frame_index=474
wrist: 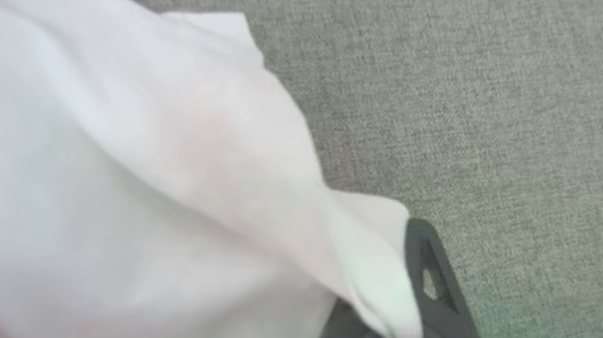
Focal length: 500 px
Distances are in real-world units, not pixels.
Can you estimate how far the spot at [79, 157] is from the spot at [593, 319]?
132 mm
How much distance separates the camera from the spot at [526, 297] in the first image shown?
125 mm
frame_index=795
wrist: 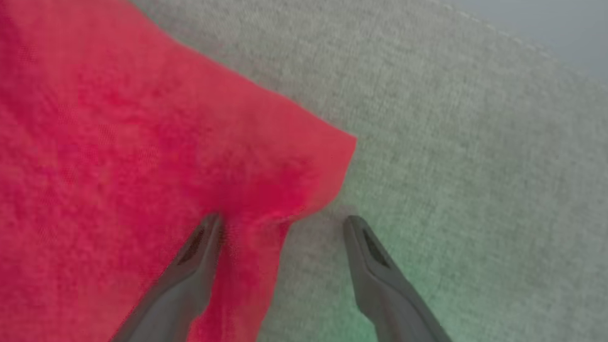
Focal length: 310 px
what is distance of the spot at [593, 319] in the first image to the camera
122 mm
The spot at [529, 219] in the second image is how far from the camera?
122 mm
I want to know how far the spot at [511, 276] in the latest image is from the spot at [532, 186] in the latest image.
35 mm
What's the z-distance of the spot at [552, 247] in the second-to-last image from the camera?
129 mm
